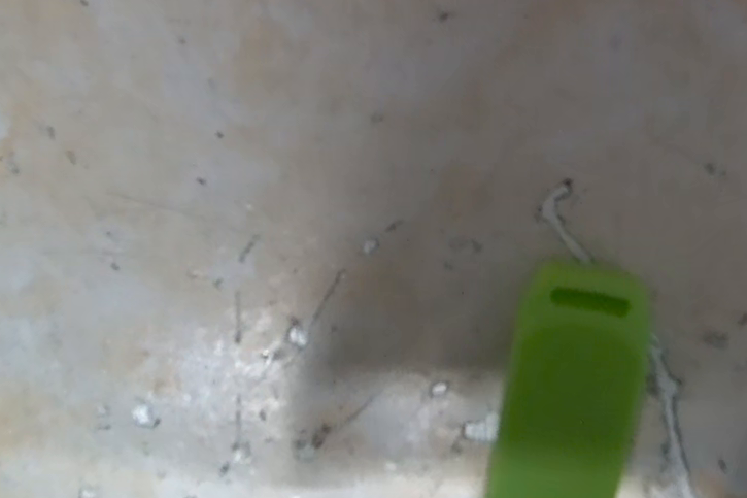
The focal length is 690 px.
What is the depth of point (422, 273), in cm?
10.0
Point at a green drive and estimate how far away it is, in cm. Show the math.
Pixel: (561, 447)
Opposite edges: (495, 443), (625, 468)
Apparent size = √((625 - 495)² + (468 - 443)²) = 132 px
Physical size ≈ 1.8 cm
Distance = focal length · physical size / apparent size = 690 · 1.8 / 132 = 9.4 cm
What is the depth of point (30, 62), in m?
0.09
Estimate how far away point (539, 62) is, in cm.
9.0
